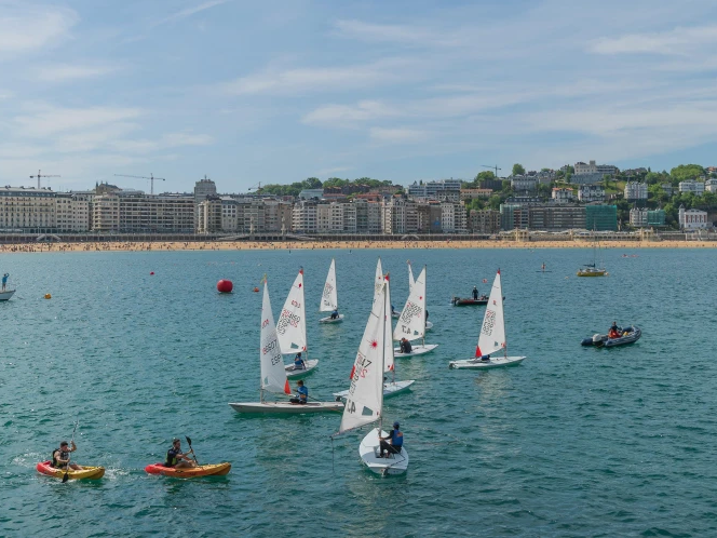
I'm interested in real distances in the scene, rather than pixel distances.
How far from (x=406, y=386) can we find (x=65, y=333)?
35.0 m

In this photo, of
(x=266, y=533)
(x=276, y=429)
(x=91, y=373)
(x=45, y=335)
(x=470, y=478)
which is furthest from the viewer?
(x=45, y=335)

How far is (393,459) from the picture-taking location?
28.2 metres

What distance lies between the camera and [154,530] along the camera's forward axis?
77.8 feet

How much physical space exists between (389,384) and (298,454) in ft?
34.3

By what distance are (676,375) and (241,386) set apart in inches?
964

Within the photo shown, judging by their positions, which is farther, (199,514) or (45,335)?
(45,335)

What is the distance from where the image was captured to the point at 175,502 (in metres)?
25.9

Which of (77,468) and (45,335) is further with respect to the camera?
(45,335)

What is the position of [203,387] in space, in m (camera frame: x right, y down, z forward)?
(-8.27, 6.32, 41.42)

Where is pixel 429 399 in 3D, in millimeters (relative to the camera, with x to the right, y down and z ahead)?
(3539, 6514, 38676)

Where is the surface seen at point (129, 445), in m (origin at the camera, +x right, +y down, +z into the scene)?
(-9.26, 7.13, 31.37)

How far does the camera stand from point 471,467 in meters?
28.7

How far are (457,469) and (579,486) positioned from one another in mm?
4393

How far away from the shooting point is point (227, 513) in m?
25.0

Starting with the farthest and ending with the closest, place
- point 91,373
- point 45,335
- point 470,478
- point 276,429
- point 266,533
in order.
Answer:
point 45,335 → point 91,373 → point 276,429 → point 470,478 → point 266,533

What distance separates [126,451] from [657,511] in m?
19.6

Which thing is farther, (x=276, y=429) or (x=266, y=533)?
(x=276, y=429)

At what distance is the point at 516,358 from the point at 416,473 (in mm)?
20734

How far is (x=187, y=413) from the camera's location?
3607 centimetres

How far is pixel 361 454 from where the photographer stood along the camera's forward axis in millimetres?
29078

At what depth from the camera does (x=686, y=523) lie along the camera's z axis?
2370 centimetres

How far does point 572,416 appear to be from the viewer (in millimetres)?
35409
